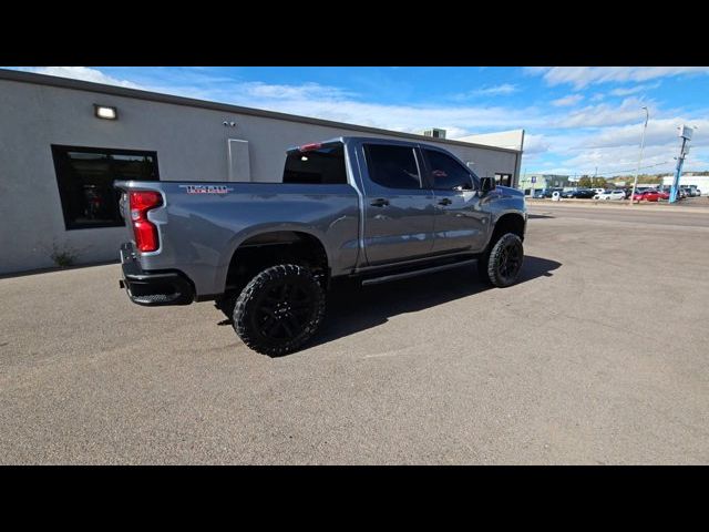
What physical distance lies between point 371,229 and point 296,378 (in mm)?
1724

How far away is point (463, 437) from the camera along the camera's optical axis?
210 cm

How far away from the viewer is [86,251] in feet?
23.6

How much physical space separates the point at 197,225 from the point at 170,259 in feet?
1.12

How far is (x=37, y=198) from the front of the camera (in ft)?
21.5

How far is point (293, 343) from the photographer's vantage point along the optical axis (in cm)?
321

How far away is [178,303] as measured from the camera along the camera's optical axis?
8.95 feet

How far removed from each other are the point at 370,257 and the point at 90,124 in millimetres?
6896

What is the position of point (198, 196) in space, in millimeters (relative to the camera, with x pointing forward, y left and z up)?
(2668, 1232, 548)

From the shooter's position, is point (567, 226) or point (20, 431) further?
point (567, 226)

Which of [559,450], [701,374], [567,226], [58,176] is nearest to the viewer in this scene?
[559,450]

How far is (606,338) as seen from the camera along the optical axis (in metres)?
3.48

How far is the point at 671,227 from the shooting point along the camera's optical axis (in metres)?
13.9

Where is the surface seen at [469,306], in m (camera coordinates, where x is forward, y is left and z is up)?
(4.43, -1.51, -0.53)

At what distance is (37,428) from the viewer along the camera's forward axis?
218 centimetres

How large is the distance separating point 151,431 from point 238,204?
1750 mm

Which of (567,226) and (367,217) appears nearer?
(367,217)

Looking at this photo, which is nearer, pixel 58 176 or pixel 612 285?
pixel 612 285

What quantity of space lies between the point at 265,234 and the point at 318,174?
1.37 m

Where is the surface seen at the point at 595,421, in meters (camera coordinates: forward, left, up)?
(2.22, -1.59, -1.03)

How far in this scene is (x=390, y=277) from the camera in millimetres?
3887

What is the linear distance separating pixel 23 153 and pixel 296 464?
803 cm

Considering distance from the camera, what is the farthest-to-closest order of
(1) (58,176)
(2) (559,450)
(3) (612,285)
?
(1) (58,176) → (3) (612,285) → (2) (559,450)
